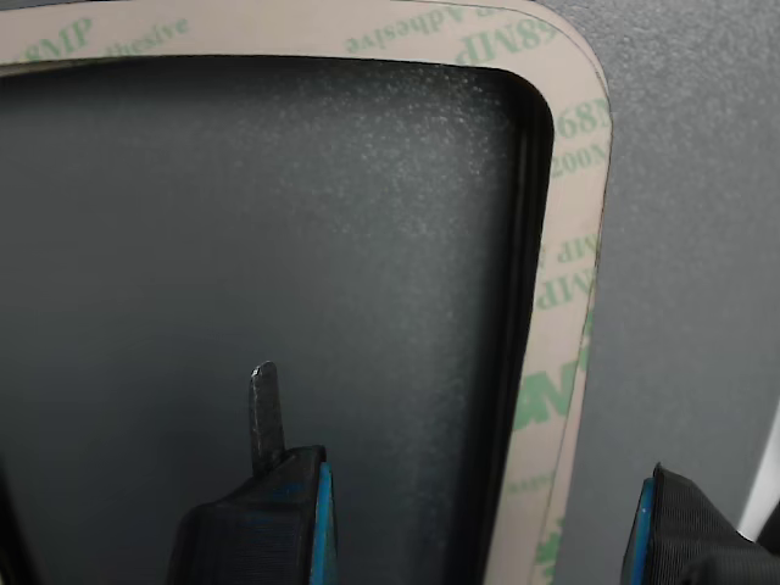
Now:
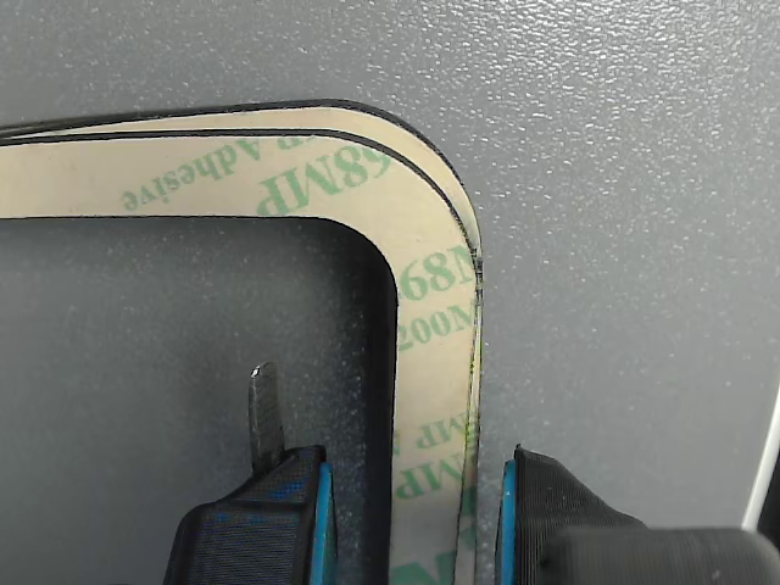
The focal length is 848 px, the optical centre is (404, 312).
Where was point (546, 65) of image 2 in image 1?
out of view
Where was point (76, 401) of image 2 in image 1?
[228, 250]
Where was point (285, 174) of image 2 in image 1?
[480, 35]
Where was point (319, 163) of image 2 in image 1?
[505, 29]
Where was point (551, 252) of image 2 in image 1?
[642, 137]
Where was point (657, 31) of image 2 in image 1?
out of view
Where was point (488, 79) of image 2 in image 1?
[600, 0]
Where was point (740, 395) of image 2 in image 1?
out of view
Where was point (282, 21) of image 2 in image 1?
out of view
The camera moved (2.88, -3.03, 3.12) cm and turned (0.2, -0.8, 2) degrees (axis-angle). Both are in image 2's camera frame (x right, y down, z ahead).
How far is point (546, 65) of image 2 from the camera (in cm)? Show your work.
Same point in image 1: out of view, so can't triangulate
Depth by eye ≈ 13.5 cm
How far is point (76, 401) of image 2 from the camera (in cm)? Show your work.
Same point in image 1: (228, 250)
Lens distortion: too large to triangulate
Depth by eye ≈ 15.8 cm
